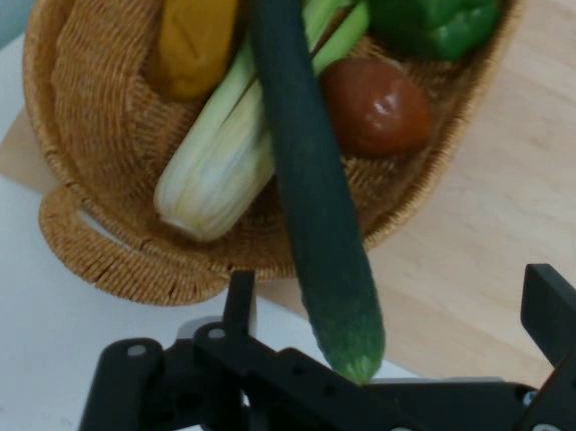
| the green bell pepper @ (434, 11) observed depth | 371 millimeters |
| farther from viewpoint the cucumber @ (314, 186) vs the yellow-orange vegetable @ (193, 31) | the yellow-orange vegetable |
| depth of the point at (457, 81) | 405 millimeters |
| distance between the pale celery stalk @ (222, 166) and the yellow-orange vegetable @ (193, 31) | 88 millimeters |
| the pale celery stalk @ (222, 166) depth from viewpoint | 375 millimeters |
